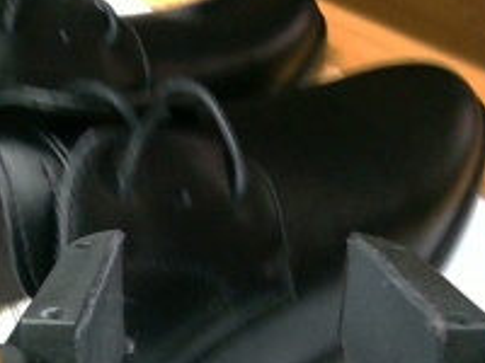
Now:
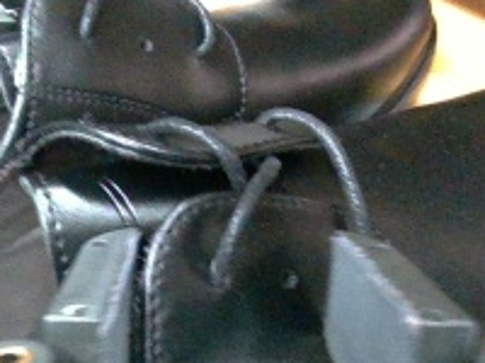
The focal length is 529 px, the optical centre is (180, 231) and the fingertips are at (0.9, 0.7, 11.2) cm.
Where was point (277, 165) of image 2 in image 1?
[164, 109]
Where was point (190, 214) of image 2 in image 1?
[101, 147]
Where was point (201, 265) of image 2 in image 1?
[110, 179]
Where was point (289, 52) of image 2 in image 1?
[191, 45]
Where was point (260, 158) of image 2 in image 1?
[148, 105]
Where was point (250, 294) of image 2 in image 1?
[151, 207]
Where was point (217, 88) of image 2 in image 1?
[126, 71]
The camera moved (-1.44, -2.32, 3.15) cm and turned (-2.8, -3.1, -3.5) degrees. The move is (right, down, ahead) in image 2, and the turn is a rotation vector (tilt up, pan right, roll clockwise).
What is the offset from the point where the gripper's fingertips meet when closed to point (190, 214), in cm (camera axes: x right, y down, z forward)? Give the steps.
Match in image 1: (101, 147)
Lens distortion: small
Corrected for the turn = (101, 147) rotated by (2.8, 3.1, 3.5) degrees = (136, 117)
Parallax in y = 117 - 214 = -97 px
Pixels from centre = 117 - 231 = -114 px
Depth = (focal length × move down - pixels from centre × move ahead) / parallax = (529 × (-2.32) - (-114) × 3.15) / (-97) = (-1227.28 - (-359.1)) / (-97) = -868.18 / (-97) = 9.0 cm
Right of the camera = (x - centre x) × depth / focal length = (190 - 180) × 9.0 / 529 = 0.2 cm
Down from the camera = (y - centre y) × depth / focal length = (214 - 231) × 9.0 / 529 = -0.3 cm
From the fingertips = (right, down, depth) - fingertips = (0.2, -0.3, 9.0) - (0.9, 0.7, 11.2) = (-0.7, -1.0, -2.2) cm
Would closing now pinch that exact spot? maybe
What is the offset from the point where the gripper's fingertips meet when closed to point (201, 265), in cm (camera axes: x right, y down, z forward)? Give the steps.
Match in image 1: (110, 179)
Lens distortion: small
Corrected for the turn = (110, 179) rotated by (2.8, 3.1, 3.5) degrees = (143, 150)
Parallax in y = 150 - 265 = -115 px
Pixels from centre = 150 - 231 = -81 px
Depth = (focal length × move down - pixels from centre × move ahead) / parallax = (529 × (-2.32) - (-81) × 3.15) / (-115) = (-1227.28 - (-255.15)) / (-115) = -972.13 / (-115) = 8.5 cm
Right of the camera = (x - centre x) × depth / focal length = (201 - 180) × 8.5 / 529 = 0.3 cm
Down from the camera = (y - centre y) × depth / focal length = (265 - 231) × 8.5 / 529 = 0.5 cm
From the fingertips = (right, down, depth) - fingertips = (0.3, 0.5, 8.5) - (0.9, 0.7, 11.2) = (-0.6, -0.2, -2.7) cm
Would closing now pinch that exact spot? maybe
